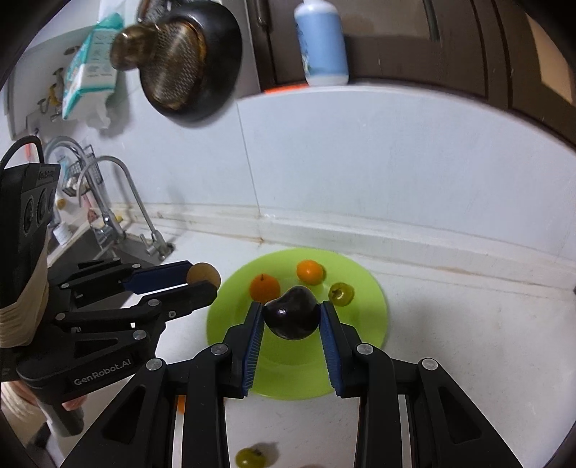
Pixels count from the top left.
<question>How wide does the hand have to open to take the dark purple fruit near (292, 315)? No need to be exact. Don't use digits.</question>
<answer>one inch</answer>
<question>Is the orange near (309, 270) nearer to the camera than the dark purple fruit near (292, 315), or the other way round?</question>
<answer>the dark purple fruit</answer>
